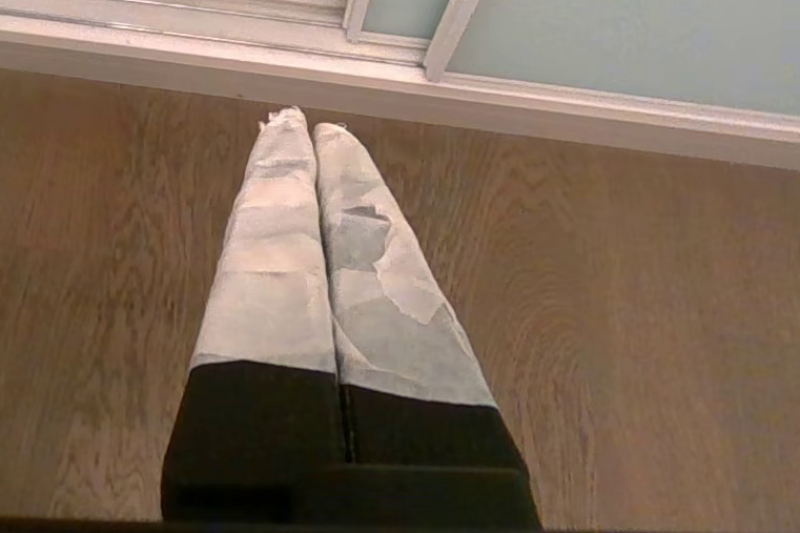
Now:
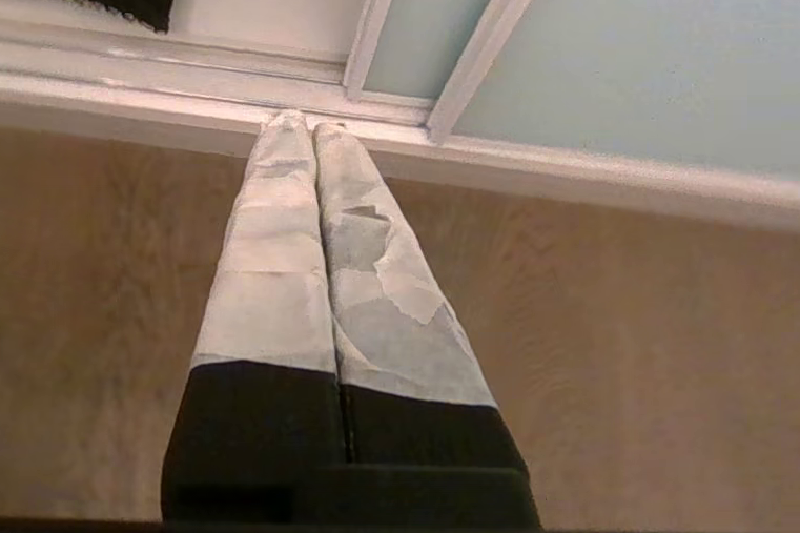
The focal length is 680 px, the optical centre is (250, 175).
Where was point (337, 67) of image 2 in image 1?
[337, 11]
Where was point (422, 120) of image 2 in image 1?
[417, 59]
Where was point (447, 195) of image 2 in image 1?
[442, 134]
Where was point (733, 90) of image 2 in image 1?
[712, 19]
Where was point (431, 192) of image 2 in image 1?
[427, 132]
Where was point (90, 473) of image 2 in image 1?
[105, 387]
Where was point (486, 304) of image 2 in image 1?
[480, 234]
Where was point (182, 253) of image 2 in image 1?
[190, 188]
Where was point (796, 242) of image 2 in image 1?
[779, 180]
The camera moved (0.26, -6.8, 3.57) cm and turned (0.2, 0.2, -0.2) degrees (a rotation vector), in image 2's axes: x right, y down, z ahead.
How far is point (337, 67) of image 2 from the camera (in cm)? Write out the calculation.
Match in image 1: (337, 11)
Lens distortion: small
With the camera's turn undone = (337, 11) rotated by (-0.2, -0.2, 0.2) degrees = (335, 14)
Shift in y = 14 - 67 = -53 px
Pixels from centre = 14 - 175 = -161 px
Depth = (focal length * move down - pixels from centre * move ahead) / shift = (680 * (-6.8) - (-161) * 3.57) / (-53) = (-4624 - (-574.77)) / (-53) = -4049.23 / (-53) = 76.4 cm
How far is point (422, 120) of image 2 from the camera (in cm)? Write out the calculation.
Match in image 1: (417, 59)
Lens distortion: small
With the camera's turn undone = (417, 59) rotated by (-0.2, -0.2, 0.2) degrees = (415, 62)
Shift in y = 62 - 120 = -58 px
Pixels from centre = 62 - 175 = -113 px
Depth = (focal length * move down - pixels from centre * move ahead) / shift = (680 * (-6.8) - (-113) * 3.57) / (-58) = (-4624 - (-403.41)) / (-58) = -4220.59 / (-58) = 72.8 cm
